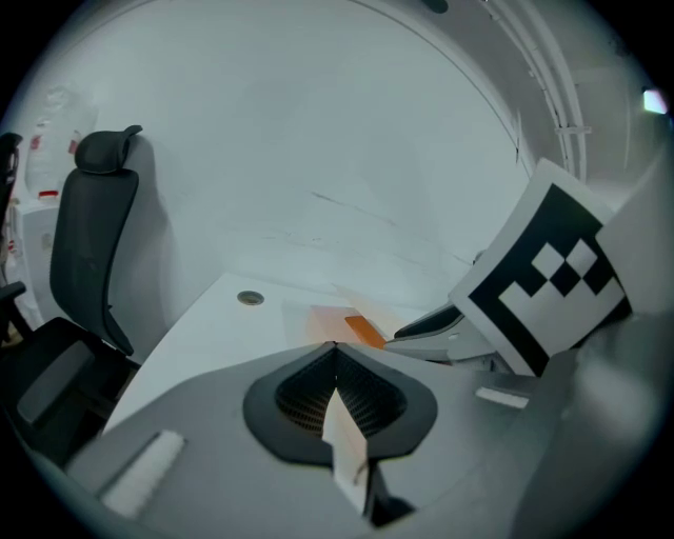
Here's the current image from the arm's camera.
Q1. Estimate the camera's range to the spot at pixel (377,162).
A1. It's about 47.2 centimetres away.

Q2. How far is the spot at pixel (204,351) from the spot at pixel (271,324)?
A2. It comes to 14.2 centimetres.

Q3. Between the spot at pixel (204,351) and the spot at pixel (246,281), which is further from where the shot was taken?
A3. The spot at pixel (246,281) is more distant.

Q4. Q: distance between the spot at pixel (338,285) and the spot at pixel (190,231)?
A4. It's about 51.8 centimetres.

